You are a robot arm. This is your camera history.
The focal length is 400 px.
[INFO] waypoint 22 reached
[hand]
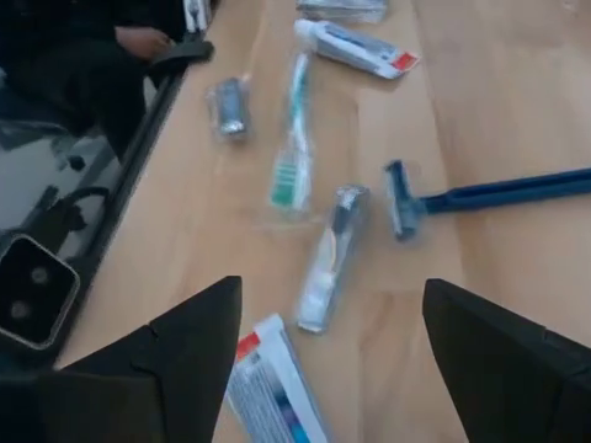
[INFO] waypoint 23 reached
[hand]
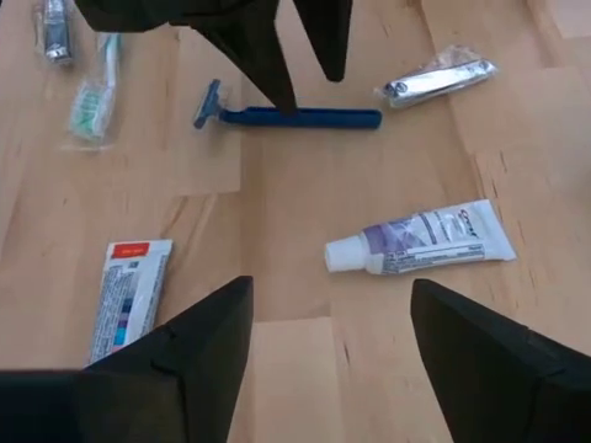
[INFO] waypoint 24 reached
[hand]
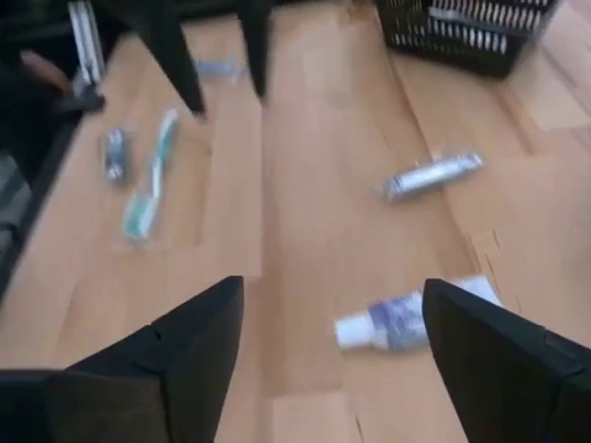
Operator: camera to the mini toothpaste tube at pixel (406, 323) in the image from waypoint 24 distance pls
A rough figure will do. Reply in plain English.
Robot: 22 cm, roughly.
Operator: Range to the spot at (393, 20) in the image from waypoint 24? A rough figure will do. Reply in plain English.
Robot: 39 cm from the camera.
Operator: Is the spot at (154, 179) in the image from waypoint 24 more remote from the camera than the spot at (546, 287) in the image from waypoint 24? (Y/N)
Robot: Y
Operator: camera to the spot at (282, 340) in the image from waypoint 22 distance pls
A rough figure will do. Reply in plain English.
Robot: The camera is 17 cm from the spot at (282, 340) in the image from waypoint 22.
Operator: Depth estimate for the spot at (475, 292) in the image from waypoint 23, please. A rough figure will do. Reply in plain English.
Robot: I'd estimate 20 cm.
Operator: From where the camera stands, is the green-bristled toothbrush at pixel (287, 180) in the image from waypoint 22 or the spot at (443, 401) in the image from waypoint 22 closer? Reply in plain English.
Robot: The spot at (443, 401) in the image from waypoint 22 is the nearer one.
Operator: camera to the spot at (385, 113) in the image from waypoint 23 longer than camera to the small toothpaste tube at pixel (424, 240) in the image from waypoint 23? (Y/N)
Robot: Y
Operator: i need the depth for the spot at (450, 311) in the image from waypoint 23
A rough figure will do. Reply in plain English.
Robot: Approximately 8 cm.
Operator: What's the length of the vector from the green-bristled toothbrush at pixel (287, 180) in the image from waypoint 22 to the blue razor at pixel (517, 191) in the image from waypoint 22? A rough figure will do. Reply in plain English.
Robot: About 12 cm.
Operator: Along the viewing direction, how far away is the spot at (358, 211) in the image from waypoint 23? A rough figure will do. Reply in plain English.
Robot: The depth is 23 cm.
